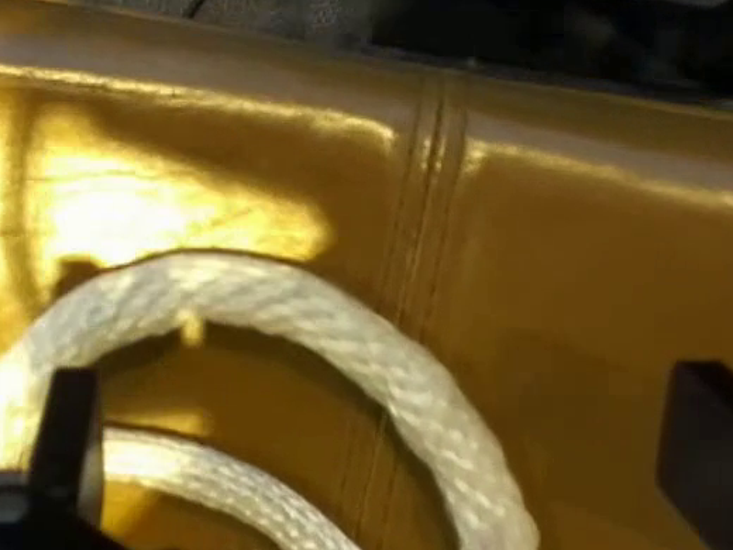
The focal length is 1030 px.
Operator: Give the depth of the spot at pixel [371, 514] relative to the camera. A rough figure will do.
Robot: 11 inches
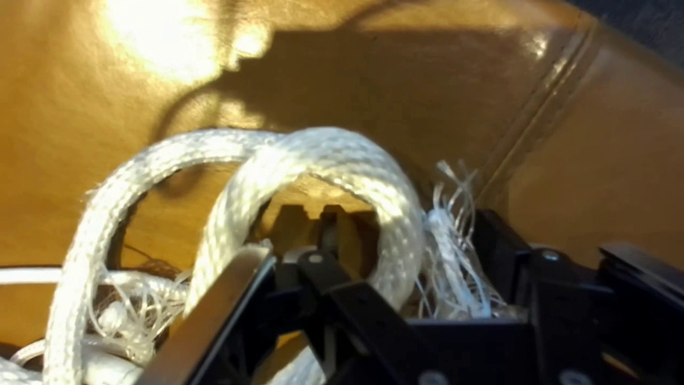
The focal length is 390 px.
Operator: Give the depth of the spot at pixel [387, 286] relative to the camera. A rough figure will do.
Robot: 6 inches
